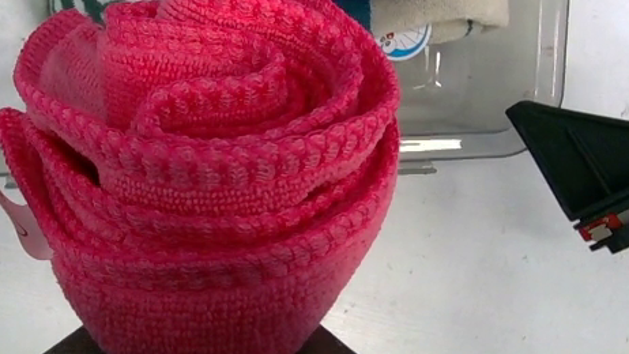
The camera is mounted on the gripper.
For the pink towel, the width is sixty-one millimetres.
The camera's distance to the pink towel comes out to sixty-seven millimetres.
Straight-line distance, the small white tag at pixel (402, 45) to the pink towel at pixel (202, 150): two hundred ninety-eight millimetres.
